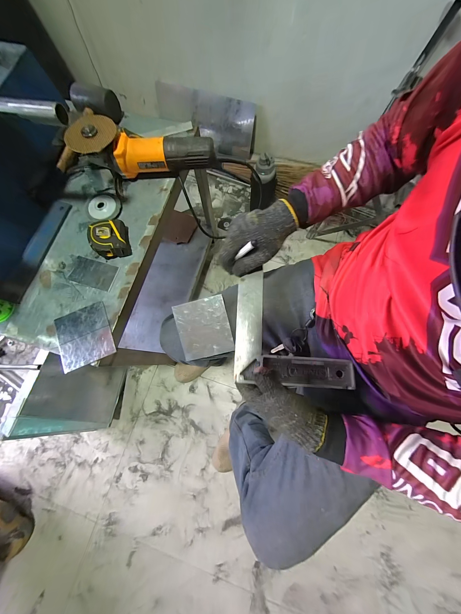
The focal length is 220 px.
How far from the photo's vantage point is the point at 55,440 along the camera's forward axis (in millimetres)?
839

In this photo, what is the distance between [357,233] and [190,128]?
853 millimetres

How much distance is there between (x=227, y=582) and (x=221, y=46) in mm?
2030

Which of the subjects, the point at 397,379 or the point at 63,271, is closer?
the point at 397,379

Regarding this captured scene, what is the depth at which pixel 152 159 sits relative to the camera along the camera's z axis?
45.2cm

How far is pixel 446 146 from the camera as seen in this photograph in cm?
18.9

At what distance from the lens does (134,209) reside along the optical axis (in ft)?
1.575

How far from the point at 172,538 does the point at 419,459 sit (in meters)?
0.900

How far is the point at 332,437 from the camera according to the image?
310mm

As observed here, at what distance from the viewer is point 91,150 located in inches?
16.44

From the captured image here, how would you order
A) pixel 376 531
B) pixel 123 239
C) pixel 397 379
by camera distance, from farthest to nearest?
1. pixel 376 531
2. pixel 123 239
3. pixel 397 379

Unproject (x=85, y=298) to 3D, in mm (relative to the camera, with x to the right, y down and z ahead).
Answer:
(-292, -18, 435)

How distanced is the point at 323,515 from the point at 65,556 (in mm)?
970

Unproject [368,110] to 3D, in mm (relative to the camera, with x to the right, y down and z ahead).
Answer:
(546, -778, 853)

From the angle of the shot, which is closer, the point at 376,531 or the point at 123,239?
the point at 123,239

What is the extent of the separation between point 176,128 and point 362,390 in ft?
2.340

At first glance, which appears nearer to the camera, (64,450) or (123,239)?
(123,239)

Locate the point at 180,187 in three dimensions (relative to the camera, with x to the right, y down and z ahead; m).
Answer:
(-0.116, -0.281, 0.505)

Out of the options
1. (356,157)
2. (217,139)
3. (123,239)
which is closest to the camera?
(356,157)

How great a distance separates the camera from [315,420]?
31.0cm

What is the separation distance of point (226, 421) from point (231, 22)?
1527mm

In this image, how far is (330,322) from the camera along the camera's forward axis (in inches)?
14.31

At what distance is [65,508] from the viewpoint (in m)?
0.779
